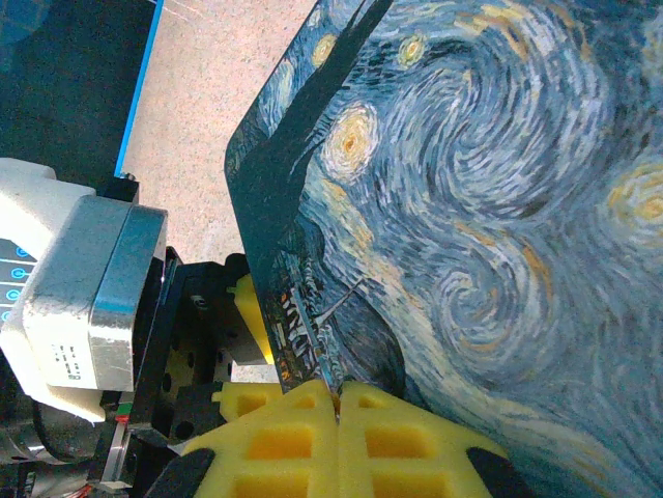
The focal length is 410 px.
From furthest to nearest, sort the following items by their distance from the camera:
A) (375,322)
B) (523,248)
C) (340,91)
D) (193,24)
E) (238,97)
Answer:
(193,24) > (238,97) > (340,91) > (375,322) > (523,248)

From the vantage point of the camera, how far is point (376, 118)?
0.11 meters

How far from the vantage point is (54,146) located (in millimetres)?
617

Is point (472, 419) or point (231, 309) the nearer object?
point (472, 419)

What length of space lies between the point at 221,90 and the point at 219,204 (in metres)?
0.12

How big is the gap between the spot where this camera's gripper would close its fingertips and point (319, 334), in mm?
25

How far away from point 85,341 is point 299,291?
2.26 inches

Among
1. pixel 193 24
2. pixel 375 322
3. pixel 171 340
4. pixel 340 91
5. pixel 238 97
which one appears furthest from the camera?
pixel 193 24

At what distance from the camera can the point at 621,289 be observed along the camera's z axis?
0.196ft

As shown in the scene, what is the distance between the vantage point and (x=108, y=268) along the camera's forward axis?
0.10m

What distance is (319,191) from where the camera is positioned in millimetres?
124

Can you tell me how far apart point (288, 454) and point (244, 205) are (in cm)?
10.8

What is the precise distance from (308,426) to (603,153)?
0.221 feet

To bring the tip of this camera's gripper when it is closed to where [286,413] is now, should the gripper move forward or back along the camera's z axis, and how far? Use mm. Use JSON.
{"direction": "back", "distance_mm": 17}

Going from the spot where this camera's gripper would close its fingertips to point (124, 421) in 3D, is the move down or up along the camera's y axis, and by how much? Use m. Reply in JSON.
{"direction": "down", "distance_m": 0.022}

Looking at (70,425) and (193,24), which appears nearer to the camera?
(70,425)

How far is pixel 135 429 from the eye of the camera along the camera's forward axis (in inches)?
5.06

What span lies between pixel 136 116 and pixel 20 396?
1.756 feet

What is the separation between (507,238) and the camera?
0.08m

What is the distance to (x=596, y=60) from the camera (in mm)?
68

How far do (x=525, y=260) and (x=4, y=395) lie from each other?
0.19 metres

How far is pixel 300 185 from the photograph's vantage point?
132mm

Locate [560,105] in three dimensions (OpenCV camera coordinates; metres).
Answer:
(0.041, -0.026, 0.072)

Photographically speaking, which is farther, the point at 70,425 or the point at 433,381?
the point at 70,425

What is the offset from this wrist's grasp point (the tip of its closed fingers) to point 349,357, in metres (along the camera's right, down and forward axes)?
(0.003, -0.008, 0.011)

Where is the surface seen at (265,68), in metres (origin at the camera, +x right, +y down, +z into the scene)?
(-0.053, -0.146, 0.320)

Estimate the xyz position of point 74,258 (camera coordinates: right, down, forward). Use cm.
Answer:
(-6.2, 0.1, 9.7)
